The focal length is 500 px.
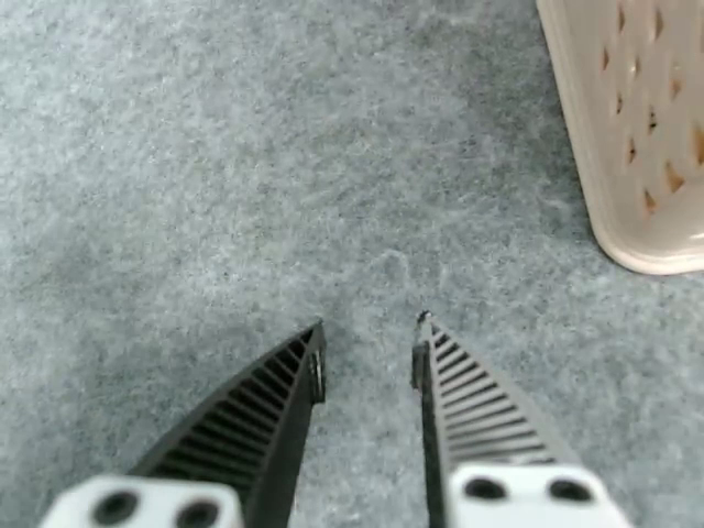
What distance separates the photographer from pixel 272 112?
203mm

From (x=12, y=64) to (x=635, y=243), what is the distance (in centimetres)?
27.9

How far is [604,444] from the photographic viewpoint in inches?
5.73

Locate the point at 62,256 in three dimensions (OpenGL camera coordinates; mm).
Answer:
(-117, 2, -202)

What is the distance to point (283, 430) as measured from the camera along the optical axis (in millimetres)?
100

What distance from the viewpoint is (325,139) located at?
0.19 metres

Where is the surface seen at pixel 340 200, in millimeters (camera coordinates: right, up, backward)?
(-4, 23, -185)

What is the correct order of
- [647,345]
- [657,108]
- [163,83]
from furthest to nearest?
[163,83], [647,345], [657,108]

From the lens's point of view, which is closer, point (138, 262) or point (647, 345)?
point (647, 345)

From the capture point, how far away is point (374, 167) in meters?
0.19

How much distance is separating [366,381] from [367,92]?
11.1 centimetres

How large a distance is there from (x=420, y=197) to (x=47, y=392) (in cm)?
15.6

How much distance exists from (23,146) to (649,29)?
0.24 m

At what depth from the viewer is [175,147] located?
20.7cm

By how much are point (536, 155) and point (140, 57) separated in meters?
0.18

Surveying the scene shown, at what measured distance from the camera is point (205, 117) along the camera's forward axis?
0.685 feet

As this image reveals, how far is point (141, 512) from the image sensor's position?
0.236 feet

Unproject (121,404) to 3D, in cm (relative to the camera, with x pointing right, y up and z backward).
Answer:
(-8.2, -5.1, -17.8)

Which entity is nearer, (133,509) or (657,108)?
(133,509)

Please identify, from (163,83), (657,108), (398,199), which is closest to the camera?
(657,108)

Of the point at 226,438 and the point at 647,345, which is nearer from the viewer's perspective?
the point at 226,438

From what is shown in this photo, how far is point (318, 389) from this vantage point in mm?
130

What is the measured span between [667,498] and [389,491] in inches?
3.06
